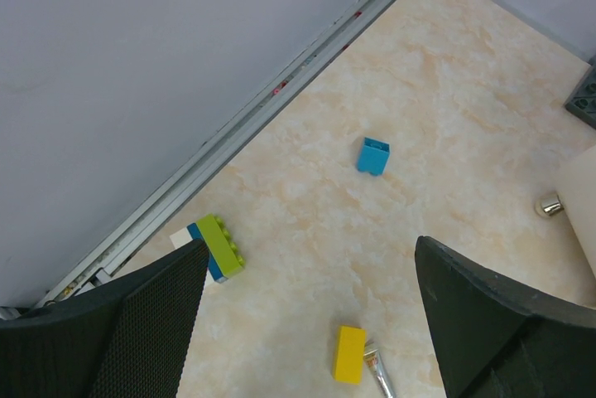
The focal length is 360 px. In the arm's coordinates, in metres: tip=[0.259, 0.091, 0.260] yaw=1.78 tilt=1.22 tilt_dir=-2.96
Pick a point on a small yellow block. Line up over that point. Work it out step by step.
Small yellow block: at (349, 354)
Going straight down, the gripper lands at: (293, 295)
Error right in the picture ≈ 0.053 m
Error up in the picture ≈ -0.056 m
Picture right, in the arm's axes = (cos(yaw), sin(yaw)) = (cos(1.78), sin(1.78)) = (-0.208, 0.978)
Picture up, in the arm's axes = (-sin(yaw), cos(yaw)) = (-0.978, -0.208)
Move = error right × picture right + error up × picture up = 0.053 × (-0.208, 0.978) + (-0.056) × (-0.978, -0.208) = (0.044, 0.063) m
Goal = tip + move = (0.259, 0.091) + (0.044, 0.063) = (0.303, 0.154) m
Length of the move = √(0.044² + 0.063²) = 0.077 m
Lined up already (within 0.02 m)? 0.077 ≥ 0.02, so no
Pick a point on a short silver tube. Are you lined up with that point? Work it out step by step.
Short silver tube: at (378, 373)
Going straight down, the gripper lands at: (293, 295)
Error right in the picture ≈ 0.087 m
Error up in the picture ≈ -0.076 m
Picture right, in the arm's axes = (cos(yaw), sin(yaw)) = (cos(1.78), sin(1.78)) = (-0.208, 0.978)
Picture up, in the arm's axes = (-sin(yaw), cos(yaw)) = (-0.978, -0.208)
Move = error right × picture right + error up × picture up = 0.087 × (-0.208, 0.978) + (-0.076) × (-0.978, -0.208) = (0.056, 0.101) m
Goal = tip + move = (0.259, 0.091) + (0.056, 0.101) = (0.315, 0.192) m
Length of the move = √(0.056² + 0.101²) = 0.115 m
Lined up (within 0.02 m)? 0.115 ≥ 0.02, so no
